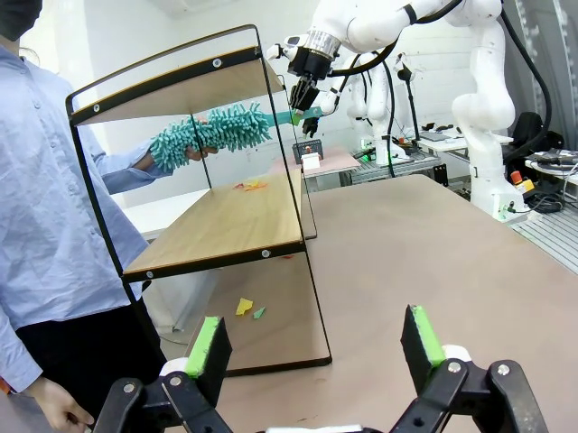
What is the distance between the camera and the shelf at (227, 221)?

0.421 m

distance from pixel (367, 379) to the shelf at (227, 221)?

0.258 m

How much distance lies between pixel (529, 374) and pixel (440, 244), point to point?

0.338 m

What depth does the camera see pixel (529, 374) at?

0.246 m

